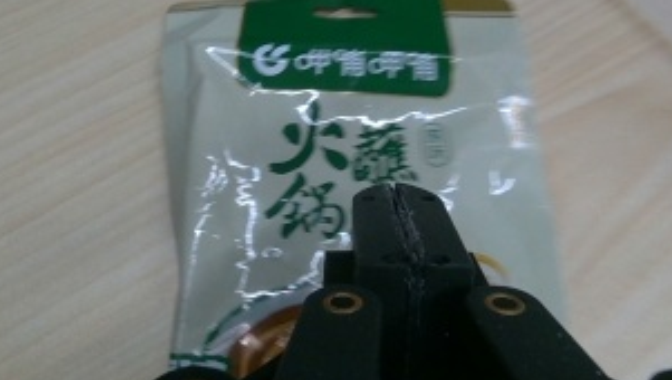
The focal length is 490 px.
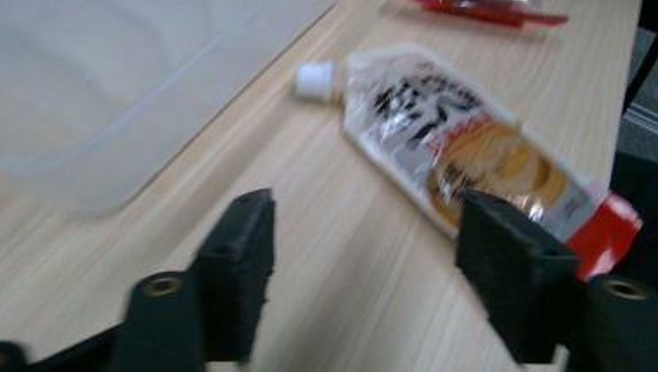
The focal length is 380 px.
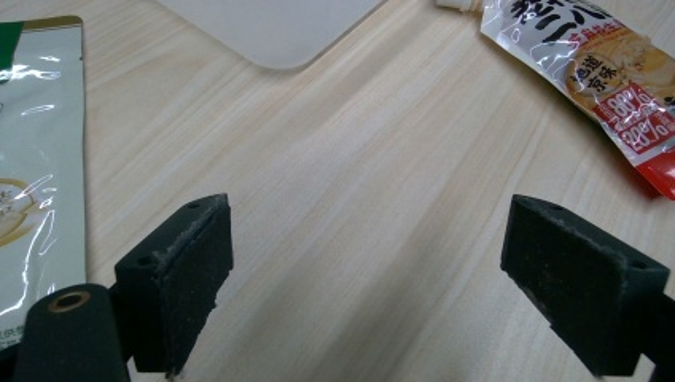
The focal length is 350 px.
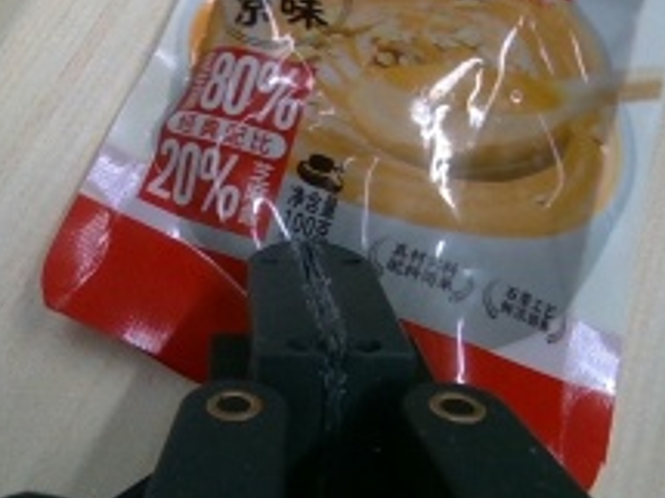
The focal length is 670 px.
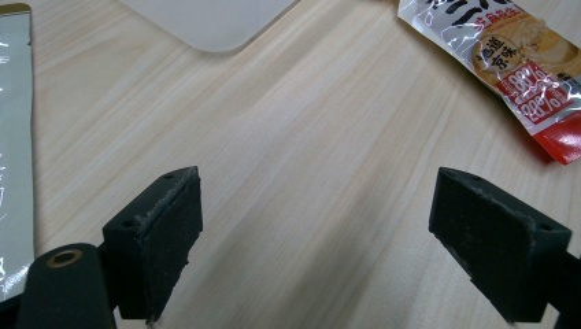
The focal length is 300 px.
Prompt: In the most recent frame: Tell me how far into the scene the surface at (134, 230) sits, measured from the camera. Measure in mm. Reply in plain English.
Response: Roughly 61 mm from the viewpoint.

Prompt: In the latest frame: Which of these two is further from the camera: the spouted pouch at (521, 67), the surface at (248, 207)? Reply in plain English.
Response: the spouted pouch at (521, 67)

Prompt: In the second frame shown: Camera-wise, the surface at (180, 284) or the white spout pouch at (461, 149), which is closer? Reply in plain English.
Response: That would be the surface at (180, 284).

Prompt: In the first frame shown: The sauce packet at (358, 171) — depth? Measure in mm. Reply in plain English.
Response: I'd estimate 151 mm.

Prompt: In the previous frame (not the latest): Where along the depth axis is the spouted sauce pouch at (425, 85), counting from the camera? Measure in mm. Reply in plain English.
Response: Estimated at 113 mm.

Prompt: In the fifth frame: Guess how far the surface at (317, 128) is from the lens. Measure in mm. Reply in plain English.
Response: I'd estimate 151 mm.

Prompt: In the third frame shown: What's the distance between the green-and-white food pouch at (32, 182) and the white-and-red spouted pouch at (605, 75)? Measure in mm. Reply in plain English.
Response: Somewhere around 258 mm.

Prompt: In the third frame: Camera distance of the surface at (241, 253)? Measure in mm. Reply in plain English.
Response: The surface at (241, 253) sits about 132 mm away.

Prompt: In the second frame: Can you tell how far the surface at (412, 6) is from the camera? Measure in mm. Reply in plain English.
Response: It's about 264 mm away.

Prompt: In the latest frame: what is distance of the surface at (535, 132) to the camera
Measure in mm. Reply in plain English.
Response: Approximately 150 mm.

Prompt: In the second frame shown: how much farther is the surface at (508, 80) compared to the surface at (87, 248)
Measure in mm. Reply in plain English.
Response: Around 82 mm, I think.

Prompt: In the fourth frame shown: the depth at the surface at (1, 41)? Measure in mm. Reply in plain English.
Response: 121 mm, roughly.

